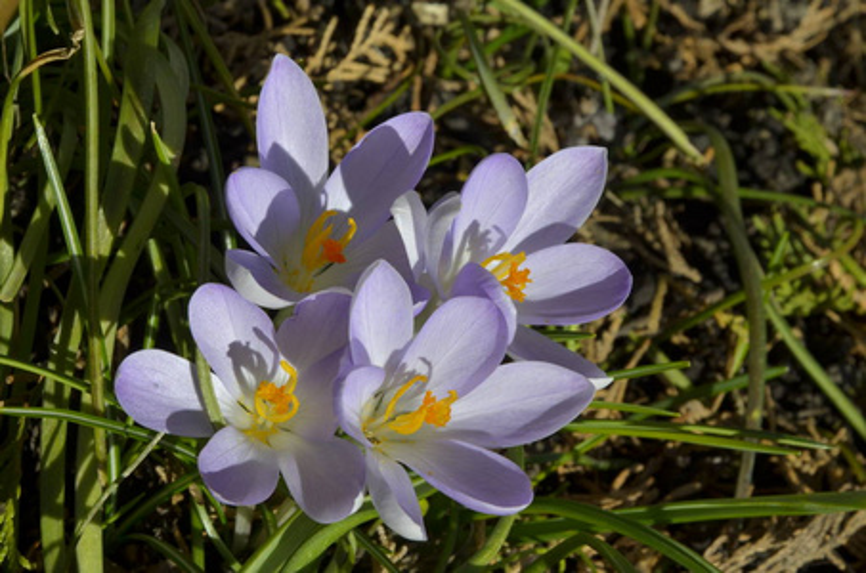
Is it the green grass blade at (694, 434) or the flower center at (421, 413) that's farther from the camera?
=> The green grass blade
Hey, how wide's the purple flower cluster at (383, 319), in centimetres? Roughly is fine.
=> 9 cm
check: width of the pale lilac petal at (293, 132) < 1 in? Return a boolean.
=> True
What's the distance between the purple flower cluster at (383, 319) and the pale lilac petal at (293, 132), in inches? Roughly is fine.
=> 2 in
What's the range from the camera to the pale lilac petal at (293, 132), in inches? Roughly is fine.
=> 10 in
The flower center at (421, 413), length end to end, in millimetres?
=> 16 mm
